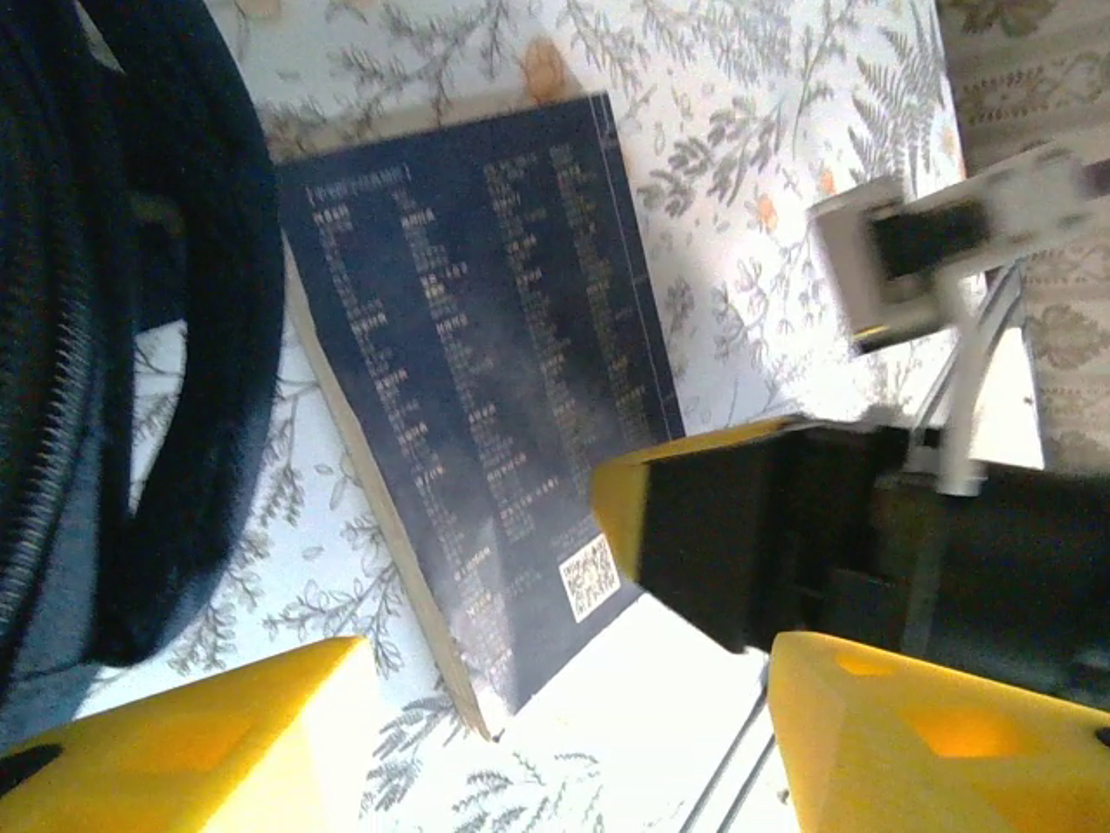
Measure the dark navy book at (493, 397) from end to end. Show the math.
Real size ≈ 18.3 cm
Endpoints: (434, 131), (556, 673)
Apparent size = √((556 - 434)² + (673 - 131)²) = 556 px
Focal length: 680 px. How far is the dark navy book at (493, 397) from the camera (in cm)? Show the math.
Depth = focal length · real size / apparent size = 680 · 18.3 / 556 = 22.4 cm
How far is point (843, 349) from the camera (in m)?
0.375
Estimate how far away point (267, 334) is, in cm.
11.2
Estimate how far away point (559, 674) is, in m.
0.260
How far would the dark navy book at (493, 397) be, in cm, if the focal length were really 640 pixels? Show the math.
Depth = focal length · real size / apparent size = 640 · 18.3 / 556 = 21.1 cm
